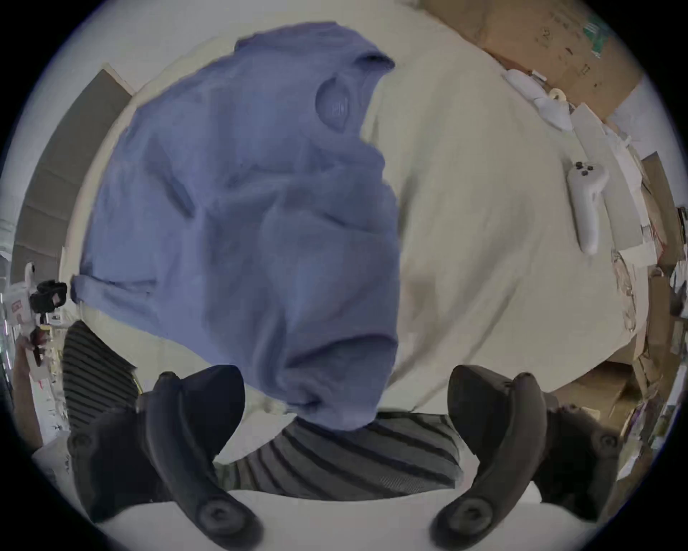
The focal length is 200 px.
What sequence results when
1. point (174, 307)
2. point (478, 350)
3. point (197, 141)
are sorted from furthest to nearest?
point (174, 307) > point (197, 141) > point (478, 350)

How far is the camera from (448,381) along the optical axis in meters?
0.117

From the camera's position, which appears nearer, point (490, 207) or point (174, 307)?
point (490, 207)

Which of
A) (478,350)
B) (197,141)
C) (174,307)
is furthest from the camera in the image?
(174,307)

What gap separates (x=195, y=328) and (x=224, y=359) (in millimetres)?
56

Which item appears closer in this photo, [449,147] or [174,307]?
[449,147]

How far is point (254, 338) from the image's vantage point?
0.607 ft

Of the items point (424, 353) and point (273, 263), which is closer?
point (424, 353)

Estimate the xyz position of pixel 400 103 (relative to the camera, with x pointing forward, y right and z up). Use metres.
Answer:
(0.144, 0.054, 0.164)

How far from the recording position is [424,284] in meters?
0.125

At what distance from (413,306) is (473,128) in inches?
7.12

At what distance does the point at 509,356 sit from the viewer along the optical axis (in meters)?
0.114

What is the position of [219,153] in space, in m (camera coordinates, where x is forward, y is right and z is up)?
(0.189, -0.152, 0.150)

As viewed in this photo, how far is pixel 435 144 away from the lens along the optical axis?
5.37 inches

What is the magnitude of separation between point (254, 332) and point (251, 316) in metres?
0.016

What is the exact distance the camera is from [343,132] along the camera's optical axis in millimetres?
166

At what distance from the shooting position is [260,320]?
187mm

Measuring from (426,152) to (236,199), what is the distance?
196 millimetres

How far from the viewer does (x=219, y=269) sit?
0.199m

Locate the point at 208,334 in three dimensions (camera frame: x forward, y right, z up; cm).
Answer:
(19.3, -15.5, -6.7)

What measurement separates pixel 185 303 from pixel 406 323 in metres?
0.254

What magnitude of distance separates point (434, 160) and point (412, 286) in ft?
0.336

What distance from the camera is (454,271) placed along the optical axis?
0.125 m
